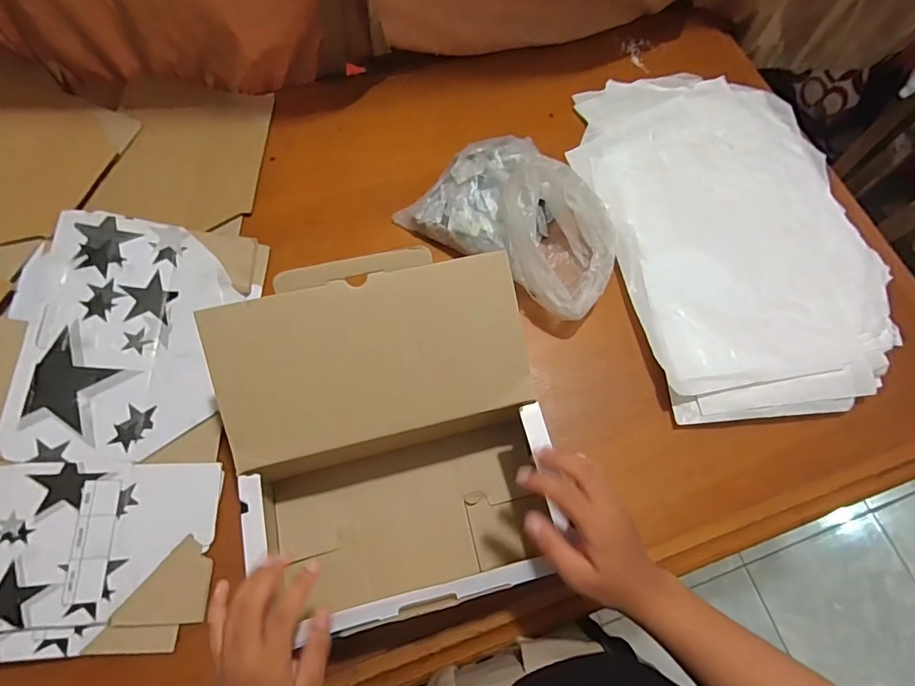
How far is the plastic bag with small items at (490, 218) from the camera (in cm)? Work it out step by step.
Endpoints: (441, 174), (612, 273)
Physical span ≈ 23.8 cm
Span in pixels = √((612 - 441)² + (273 - 174)²) = 198 px
Focal length ≈ 480 px
Distance from the camera = focal length · physical span / span in pixels = 480 · 23.8 / 198 = 57.7 cm
